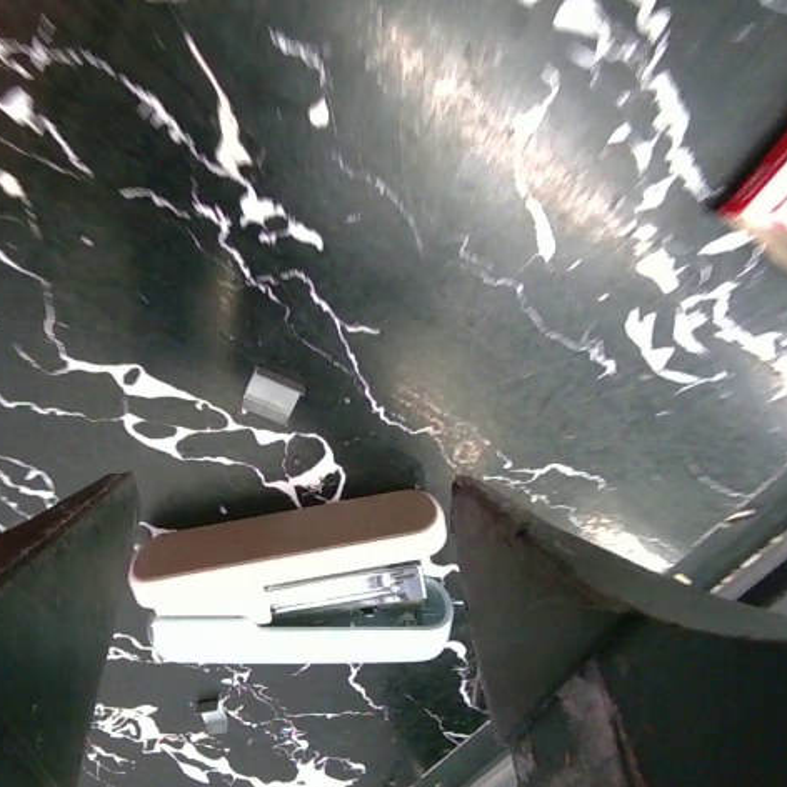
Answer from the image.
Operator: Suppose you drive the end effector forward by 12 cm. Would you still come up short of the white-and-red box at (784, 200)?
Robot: nope
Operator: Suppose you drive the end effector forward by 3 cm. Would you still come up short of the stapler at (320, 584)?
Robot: nope
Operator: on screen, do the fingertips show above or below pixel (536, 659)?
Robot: The fingertips appear above pixel (536, 659) in the shot.
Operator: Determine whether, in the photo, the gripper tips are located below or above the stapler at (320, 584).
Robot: The gripper tips appear above the stapler at (320, 584) in the photo.
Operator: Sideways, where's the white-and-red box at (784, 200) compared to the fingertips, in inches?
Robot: I'd say 5.3 in right.
